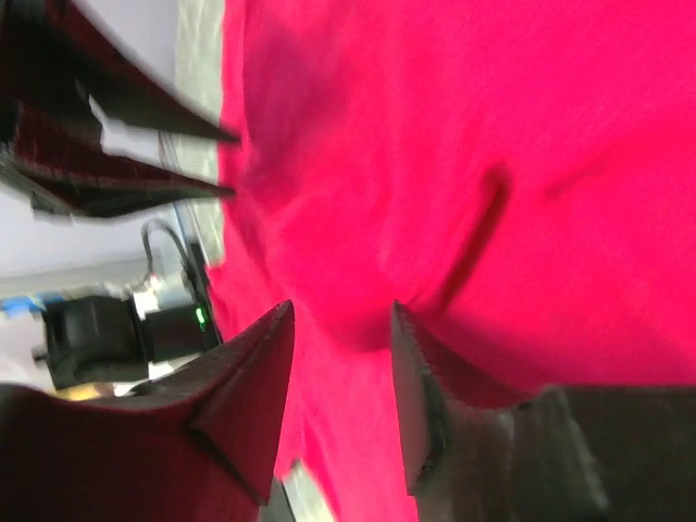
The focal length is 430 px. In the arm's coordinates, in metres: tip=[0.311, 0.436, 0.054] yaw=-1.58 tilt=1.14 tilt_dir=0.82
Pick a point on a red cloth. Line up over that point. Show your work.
Red cloth: at (480, 163)
Spot straight below the gripper: (403, 299)
Gap right in the picture ≈ 0.039 m
Gap up in the picture ≈ 0.050 m
Picture right, in the arm's axes = (cos(yaw), sin(yaw)) = (cos(-1.58), sin(-1.58)) = (-0.009, -1.000)
Picture up, in the arm's axes = (-sin(yaw), cos(yaw)) = (1.000, -0.009)
Move = gap right · picture right + gap up · picture up = 0.039 · (-0.009, -1.000) + 0.050 · (1.000, -0.009) = (0.050, -0.039) m
New position = tip + move = (0.311, 0.436) + (0.050, -0.039) = (0.361, 0.397) m
Distance to move = √(0.050² + (-0.039)²) = 0.063 m
Already lined up (within 0.02 m)? 0.063 ≥ 0.02, so no
